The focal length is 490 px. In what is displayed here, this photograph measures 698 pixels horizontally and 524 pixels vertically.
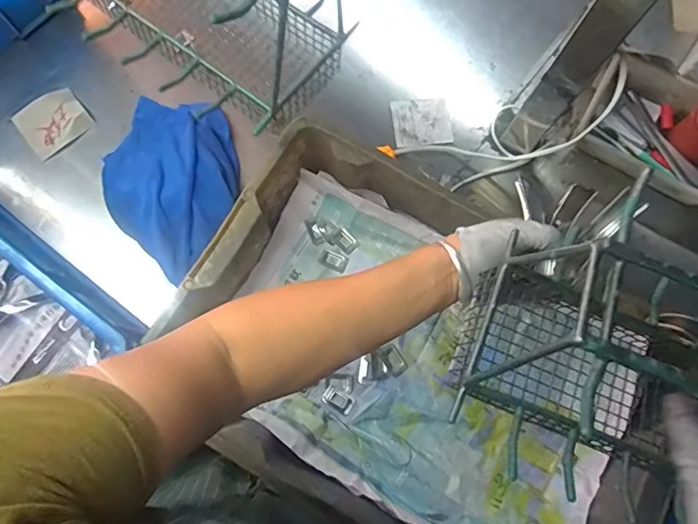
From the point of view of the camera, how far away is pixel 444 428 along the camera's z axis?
0.64 meters

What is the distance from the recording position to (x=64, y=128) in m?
0.76

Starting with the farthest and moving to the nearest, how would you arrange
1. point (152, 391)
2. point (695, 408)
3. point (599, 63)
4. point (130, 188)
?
point (130, 188)
point (599, 63)
point (695, 408)
point (152, 391)

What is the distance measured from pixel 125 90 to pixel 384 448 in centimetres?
67.4

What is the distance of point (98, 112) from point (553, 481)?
850mm

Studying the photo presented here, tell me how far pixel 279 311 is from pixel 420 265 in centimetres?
12.5

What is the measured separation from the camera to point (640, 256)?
0.851 ft

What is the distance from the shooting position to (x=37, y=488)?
192 millimetres

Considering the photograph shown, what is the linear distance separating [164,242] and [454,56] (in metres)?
0.56

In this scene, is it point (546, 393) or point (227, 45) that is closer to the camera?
point (546, 393)

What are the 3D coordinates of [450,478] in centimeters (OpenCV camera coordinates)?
(12.7, 27.0, 61.5)

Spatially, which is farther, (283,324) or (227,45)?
(227,45)

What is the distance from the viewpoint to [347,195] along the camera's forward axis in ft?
2.26

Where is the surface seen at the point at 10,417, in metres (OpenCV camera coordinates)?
(-0.147, 0.068, 0.213)

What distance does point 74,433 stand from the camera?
8.82 inches

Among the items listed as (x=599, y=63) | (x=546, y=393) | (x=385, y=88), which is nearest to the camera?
(x=546, y=393)

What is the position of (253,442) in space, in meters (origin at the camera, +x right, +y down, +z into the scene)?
(-0.104, 0.195, 0.533)

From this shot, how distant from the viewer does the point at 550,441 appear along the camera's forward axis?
636mm

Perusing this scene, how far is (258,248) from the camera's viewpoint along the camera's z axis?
0.65 meters

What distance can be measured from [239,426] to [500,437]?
1.105 feet

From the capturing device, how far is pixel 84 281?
0.68 m

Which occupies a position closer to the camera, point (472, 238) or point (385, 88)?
point (472, 238)

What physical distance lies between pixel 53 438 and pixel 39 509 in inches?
1.40
